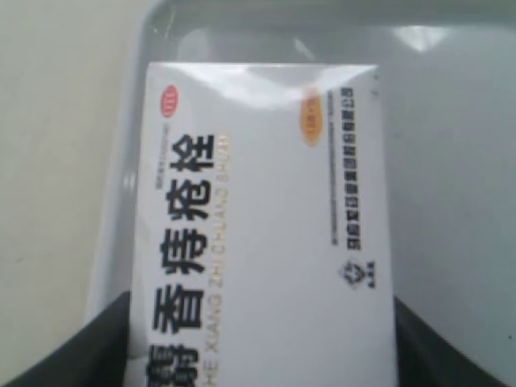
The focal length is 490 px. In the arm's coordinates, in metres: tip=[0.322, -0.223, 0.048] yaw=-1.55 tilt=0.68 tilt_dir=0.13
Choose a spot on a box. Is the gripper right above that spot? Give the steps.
Box: at (261, 231)
Spot straight below the gripper: (279, 340)
Offset right in the image ≈ 0.001 m
Offset up in the image ≈ 0.017 m
Image right, in the arm's axes = (cos(yaw), sin(yaw)) = (cos(-1.55), sin(-1.55)) = (0.021, -1.000)
Image up, in the arm's axes = (-sin(yaw), cos(yaw)) = (1.000, 0.021)
Move = offset right × image right + offset up × image up = 0.001 × (0.021, -1.000) + 0.017 × (1.000, 0.021) = (0.017, -0.001) m
Goal = tip + move = (0.322, -0.223) + (0.017, -0.001) = (0.339, -0.224) m
Length of the move = √(0.017² + (-0.001)²) = 0.017 m
Lined up (within 0.02 m)? 0.017 < 0.02, so yes
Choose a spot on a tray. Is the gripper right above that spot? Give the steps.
Tray: at (481, 129)
Spot straight below the gripper: (279, 340)
Offset right in the image ≈ 0.084 m
Offset up in the image ≈ 0.082 m
Image right, in the arm's axes = (cos(yaw), sin(yaw)) = (cos(-1.55), sin(-1.55)) = (0.021, -1.000)
Image up, in the arm's axes = (-sin(yaw), cos(yaw)) = (1.000, 0.021)
Move = offset right × image right + offset up × image up = 0.084 × (0.021, -1.000) + 0.082 × (1.000, 0.021) = (0.084, -0.082) m
Goal = tip + move = (0.322, -0.223) + (0.084, -0.082) = (0.406, -0.305) m
Length of the move = √(0.084² + (-0.082)²) = 0.117 m
Lined up (within 0.02 m)? 0.117 ≥ 0.02, so no
